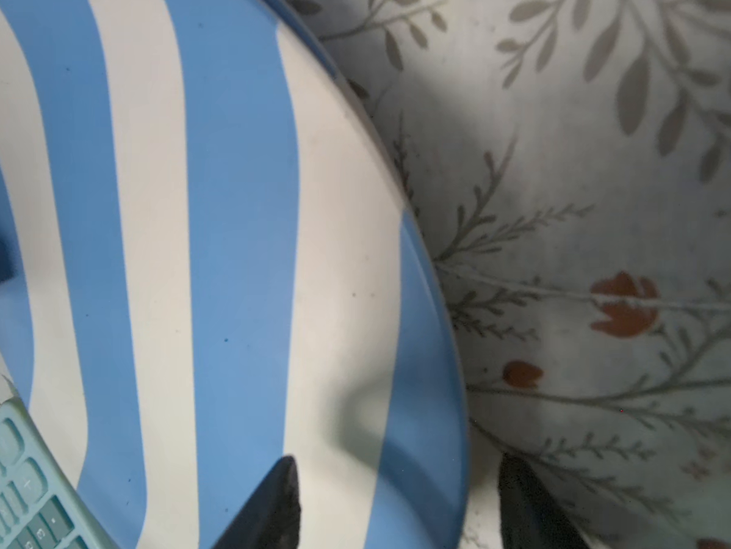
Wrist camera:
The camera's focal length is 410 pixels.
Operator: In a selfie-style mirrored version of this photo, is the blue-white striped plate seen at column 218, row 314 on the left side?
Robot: no
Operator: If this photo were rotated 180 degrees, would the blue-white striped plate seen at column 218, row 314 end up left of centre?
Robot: no
